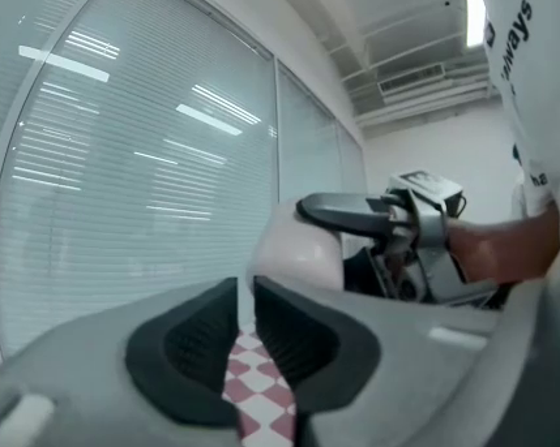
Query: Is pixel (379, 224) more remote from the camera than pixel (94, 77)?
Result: Nope.
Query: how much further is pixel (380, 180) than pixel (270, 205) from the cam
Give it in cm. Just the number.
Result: 208.6
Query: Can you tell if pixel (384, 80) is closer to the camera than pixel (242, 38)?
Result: Nope.
